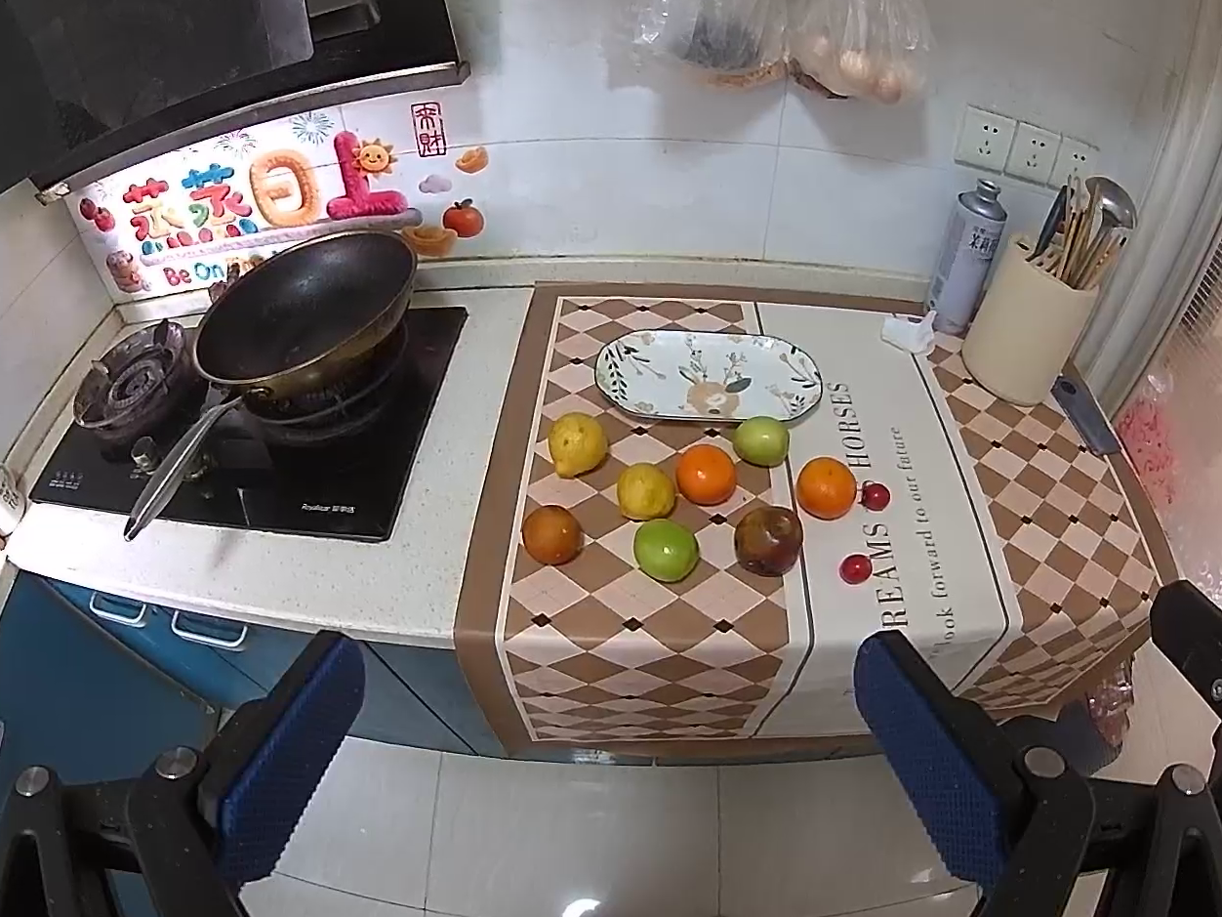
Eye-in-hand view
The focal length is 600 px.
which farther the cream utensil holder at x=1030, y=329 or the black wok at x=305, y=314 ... The black wok
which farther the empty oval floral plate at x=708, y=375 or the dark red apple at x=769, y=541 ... The empty oval floral plate
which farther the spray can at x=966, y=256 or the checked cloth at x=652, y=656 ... The spray can
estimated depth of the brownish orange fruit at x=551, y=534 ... 54.3 centimetres
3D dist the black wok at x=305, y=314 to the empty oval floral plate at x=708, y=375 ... 54.8 centimetres
